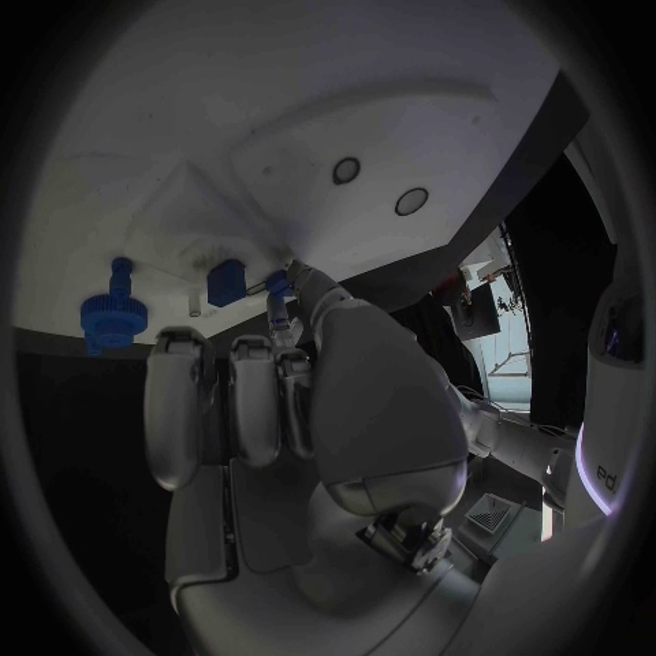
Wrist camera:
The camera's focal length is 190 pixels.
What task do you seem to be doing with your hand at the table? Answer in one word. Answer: Grasping
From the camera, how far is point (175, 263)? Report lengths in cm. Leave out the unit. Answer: 8.4
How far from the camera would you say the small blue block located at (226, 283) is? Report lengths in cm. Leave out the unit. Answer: 10.1
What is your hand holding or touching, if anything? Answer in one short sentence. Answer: My fingertips seem to be touching a small blue object.
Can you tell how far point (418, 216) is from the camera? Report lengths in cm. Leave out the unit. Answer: 11.7
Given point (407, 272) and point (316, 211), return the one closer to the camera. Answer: point (316, 211)
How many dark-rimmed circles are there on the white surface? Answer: Two circles
